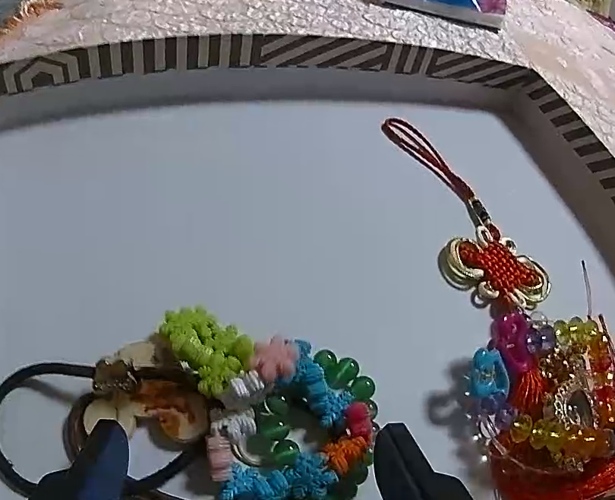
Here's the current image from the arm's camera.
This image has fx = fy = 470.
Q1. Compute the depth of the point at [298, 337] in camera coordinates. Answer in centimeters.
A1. approximately 15.3 centimeters

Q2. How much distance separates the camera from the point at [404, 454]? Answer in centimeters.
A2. approximately 9.4 centimeters

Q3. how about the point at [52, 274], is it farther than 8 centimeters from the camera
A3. yep

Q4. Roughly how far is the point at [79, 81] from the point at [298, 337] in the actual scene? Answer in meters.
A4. approximately 0.153 meters

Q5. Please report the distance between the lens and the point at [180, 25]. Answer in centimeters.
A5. approximately 28.3 centimeters

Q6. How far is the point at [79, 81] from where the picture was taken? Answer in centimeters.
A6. approximately 19.0 centimeters

